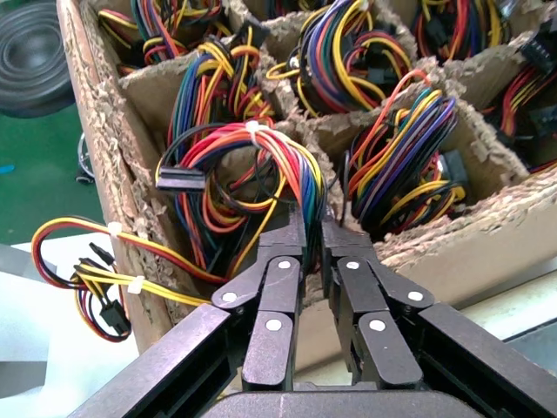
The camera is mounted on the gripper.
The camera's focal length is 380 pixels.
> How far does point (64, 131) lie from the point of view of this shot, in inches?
54.6 in
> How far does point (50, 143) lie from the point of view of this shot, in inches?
54.0 in
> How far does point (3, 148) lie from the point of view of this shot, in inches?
54.7 in
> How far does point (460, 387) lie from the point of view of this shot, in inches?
3.3 in
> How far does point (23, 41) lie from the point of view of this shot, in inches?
31.5 in
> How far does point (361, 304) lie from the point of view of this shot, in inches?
3.7 in
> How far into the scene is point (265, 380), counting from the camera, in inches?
2.9 in
